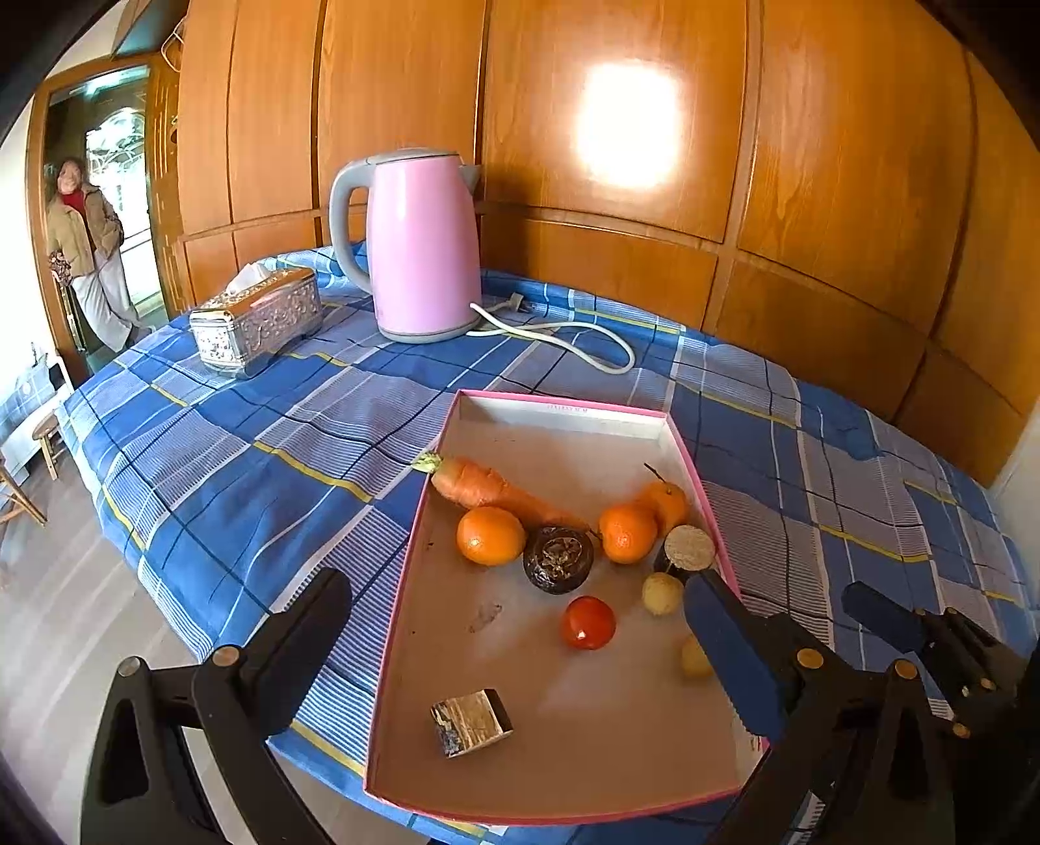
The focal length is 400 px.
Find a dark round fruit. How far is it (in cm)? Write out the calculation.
Position in the image: (558, 559)
Edge pixels: (550, 593), (565, 526)
Size in the image = √((565 − 550)² + (593 − 526)²) = 69 px
Actual size ≈ 4.1 cm
Distance from the camera = focal length × actual size ÷ size in the image = 400 × 4.1 ÷ 69 = 23.8 cm
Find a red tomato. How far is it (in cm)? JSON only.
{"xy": [587, 623], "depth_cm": 19.0}
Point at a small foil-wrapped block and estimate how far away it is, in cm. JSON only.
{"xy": [472, 722], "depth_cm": 13.9}
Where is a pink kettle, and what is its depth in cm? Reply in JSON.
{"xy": [420, 247], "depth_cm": 41.2}
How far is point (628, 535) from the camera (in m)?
0.228
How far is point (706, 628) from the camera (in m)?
0.091
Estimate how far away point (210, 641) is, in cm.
18.0
